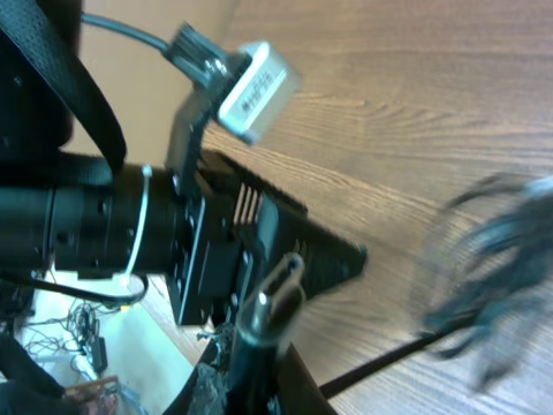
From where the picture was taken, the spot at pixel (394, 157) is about 544 millimeters away.
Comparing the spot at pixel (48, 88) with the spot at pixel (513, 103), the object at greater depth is the spot at pixel (513, 103).
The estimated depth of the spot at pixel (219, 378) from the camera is 64 millimeters.
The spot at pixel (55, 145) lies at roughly 143 millimeters from the camera.
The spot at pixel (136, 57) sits 800 millimeters from the camera.
